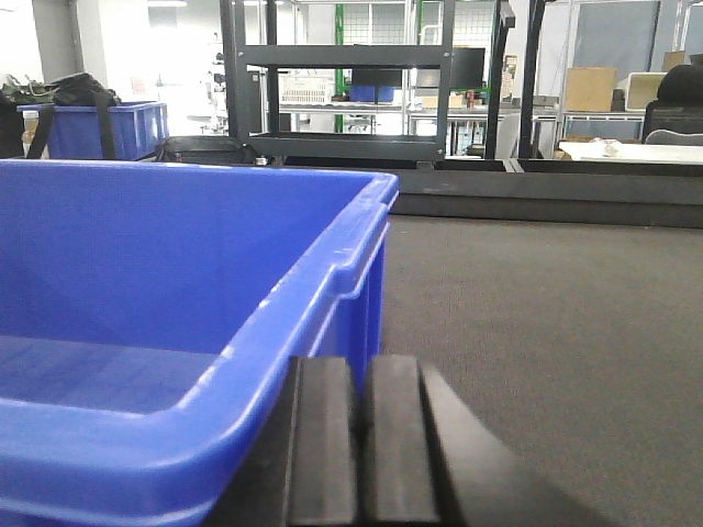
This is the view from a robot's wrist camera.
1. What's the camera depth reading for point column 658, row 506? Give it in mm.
around 325 mm
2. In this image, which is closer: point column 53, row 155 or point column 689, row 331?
point column 689, row 331
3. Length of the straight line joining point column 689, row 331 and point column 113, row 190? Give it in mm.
around 577 mm
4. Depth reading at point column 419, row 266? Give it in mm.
around 769 mm
